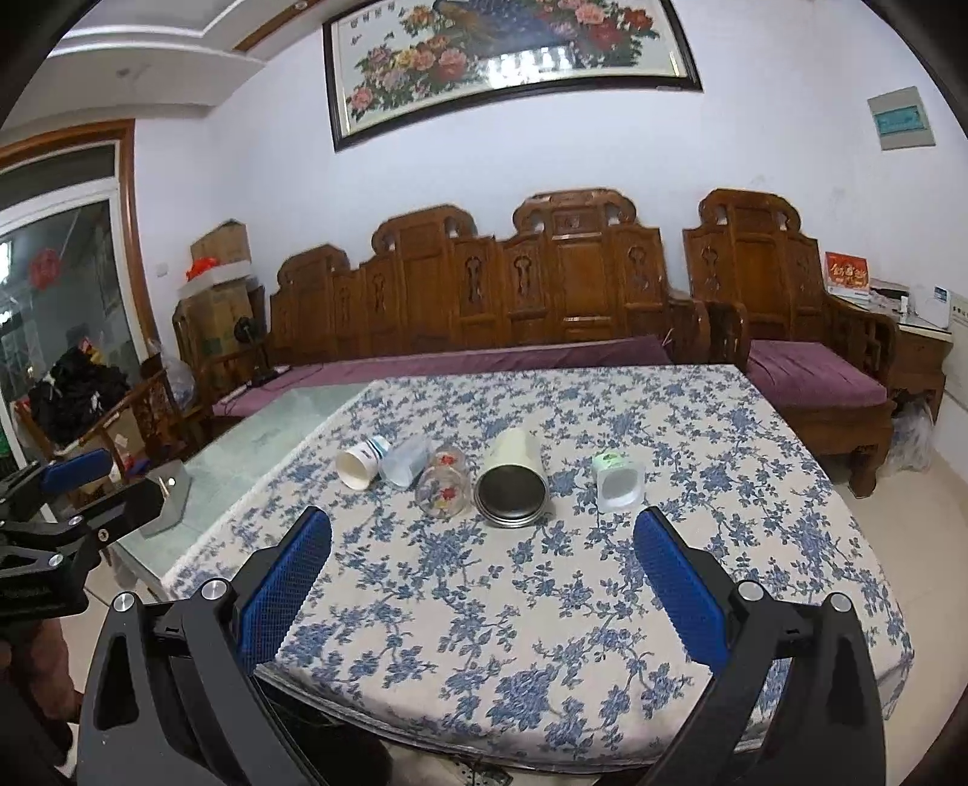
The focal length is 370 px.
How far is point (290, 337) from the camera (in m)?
1.95
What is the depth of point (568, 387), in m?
0.82
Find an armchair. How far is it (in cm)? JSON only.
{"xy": [754, 288], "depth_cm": 120.0}
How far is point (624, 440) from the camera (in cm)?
58.5
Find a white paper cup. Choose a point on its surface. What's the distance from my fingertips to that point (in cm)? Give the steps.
Where the fingertips would meet: at (485, 510), depth ≈ 12.9 cm
White paper cup: at (357, 465), depth ≈ 56.0 cm
Ahead = object depth − fingertip depth = 56.0 − 12.9 = 43.1 cm
Right of the fingertips ≈ -19.6 cm
Down from the fingertips ≈ 5.4 cm
Distance = √(ahead² + right² + down²) = √(43.1² + (-19.6)² + 5.4²) = 47.7 cm
